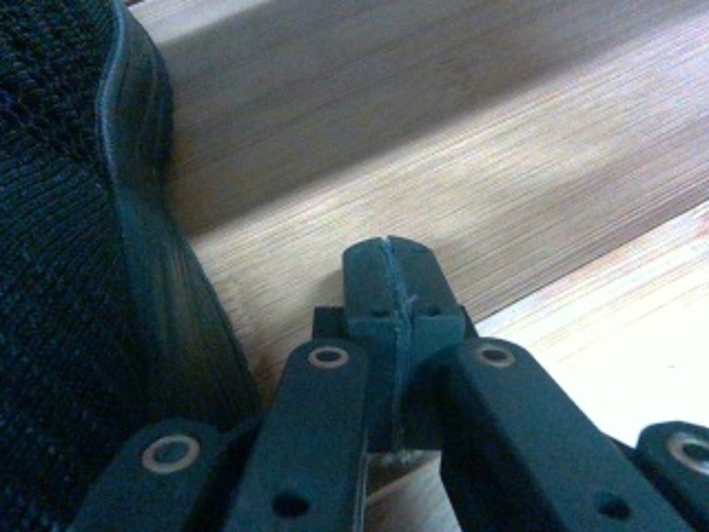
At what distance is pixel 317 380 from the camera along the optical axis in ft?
0.22

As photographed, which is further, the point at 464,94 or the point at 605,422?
the point at 464,94

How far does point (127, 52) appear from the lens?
0.14 m

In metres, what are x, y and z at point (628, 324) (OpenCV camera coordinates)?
(0.061, 0.013, 0.108)

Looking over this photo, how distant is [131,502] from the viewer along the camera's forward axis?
0.05 metres

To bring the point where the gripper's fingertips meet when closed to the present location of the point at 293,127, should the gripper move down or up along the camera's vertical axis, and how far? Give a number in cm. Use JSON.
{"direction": "up", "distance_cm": 5.1}

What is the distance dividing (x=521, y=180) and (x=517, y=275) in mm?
30

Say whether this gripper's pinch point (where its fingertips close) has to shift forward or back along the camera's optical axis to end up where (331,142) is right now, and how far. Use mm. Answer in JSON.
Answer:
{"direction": "forward", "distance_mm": 32}

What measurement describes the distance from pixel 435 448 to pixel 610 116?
110mm

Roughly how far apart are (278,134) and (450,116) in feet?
0.17

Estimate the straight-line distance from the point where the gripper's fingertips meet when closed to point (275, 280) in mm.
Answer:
28

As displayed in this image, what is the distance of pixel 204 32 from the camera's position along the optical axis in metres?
0.18

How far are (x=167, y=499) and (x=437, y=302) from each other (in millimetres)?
49

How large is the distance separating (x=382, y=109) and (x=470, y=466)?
0.372 ft

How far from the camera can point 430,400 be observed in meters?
0.08

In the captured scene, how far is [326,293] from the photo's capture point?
0.12m

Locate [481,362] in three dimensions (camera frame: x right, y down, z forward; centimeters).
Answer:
(1.9, 1.4, 7.1)

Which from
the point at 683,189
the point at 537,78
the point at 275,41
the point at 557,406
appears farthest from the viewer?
the point at 275,41

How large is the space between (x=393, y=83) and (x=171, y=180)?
7.7cm

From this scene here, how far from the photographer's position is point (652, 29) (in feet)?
0.51

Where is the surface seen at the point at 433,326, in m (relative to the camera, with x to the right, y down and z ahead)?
(0.012, 0.010, 0.077)

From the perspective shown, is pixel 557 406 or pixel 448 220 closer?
pixel 557 406

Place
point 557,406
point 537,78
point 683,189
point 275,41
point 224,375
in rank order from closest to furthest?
point 557,406 < point 224,375 < point 683,189 < point 537,78 < point 275,41

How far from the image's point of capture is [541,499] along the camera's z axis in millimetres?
48

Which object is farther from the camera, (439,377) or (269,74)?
(269,74)

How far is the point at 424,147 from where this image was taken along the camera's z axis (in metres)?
0.14

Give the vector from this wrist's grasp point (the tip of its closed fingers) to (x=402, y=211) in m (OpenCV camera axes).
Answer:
(0.007, -0.022, 0.016)
